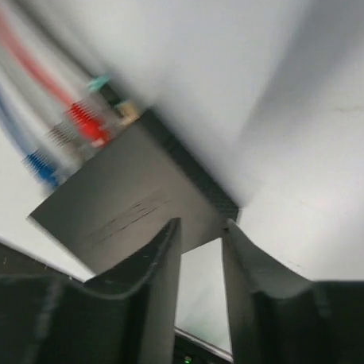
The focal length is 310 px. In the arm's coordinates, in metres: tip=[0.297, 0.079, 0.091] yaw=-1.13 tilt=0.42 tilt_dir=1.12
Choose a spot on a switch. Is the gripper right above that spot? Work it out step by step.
Switch: pixel (125, 206)
Spot straight below the gripper: (231, 148)
Gap right in the picture ~ -0.077 m
Gap up in the picture ~ -0.048 m
Picture right, in the arm's axes = (cos(yaw), sin(yaw)) = (cos(-1.13), sin(-1.13)) = (0.427, -0.904)
Picture up, in the arm's axes = (-sin(yaw), cos(yaw)) = (0.904, 0.427)
Move = gap right * picture right + gap up * picture up = -0.077 * (0.427, -0.904) + (-0.048) * (0.904, 0.427) = (-0.076, 0.049) m
New position = tip + move = (0.297, 0.079) + (-0.076, 0.049) = (0.221, 0.128) m
Distance to move = sqrt((-0.076)**2 + 0.049**2) = 0.090 m
Lined up (within 0.02 m)? 0.090 >= 0.02, so no
